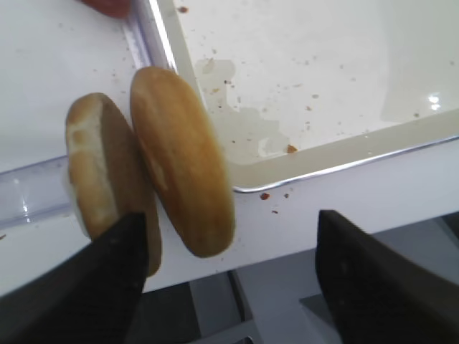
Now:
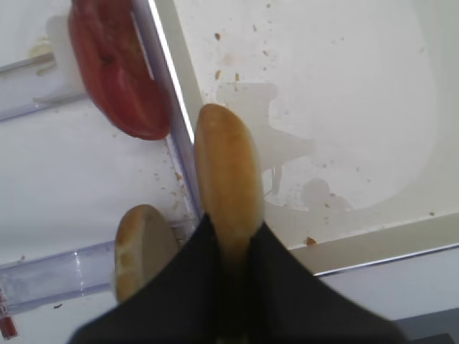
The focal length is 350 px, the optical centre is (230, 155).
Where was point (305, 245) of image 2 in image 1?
[285, 153]
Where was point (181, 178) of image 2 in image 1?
hidden
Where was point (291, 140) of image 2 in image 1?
[271, 31]
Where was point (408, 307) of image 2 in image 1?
[389, 217]
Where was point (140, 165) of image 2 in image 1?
[94, 62]
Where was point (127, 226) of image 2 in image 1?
[80, 107]
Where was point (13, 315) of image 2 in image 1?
out of view
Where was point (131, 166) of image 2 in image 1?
[83, 63]
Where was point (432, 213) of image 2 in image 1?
[416, 115]
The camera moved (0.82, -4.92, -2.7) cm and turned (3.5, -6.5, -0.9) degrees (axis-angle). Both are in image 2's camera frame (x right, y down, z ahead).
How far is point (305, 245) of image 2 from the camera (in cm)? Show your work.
In image 1: (285, 153)
Lens distortion: small
Without the rotation = (285, 153) rotated by (-3.5, 6.5, 0.9) degrees = (327, 176)
Parallax in y = 176 - 245 = -69 px
Pixels from centre = 176 - 155 = 21 px
Depth = (focal length * move down - pixels from centre * move ahead) / parallax = (350 * (-4.92) - 21 * (-2.7)) / (-69) = (-1722 - (-56.7)) / (-69) = -1665.3 / (-69) = 24.1 cm
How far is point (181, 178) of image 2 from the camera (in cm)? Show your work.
In image 1: hidden, so can't triangulate
Depth: about 24.4 cm
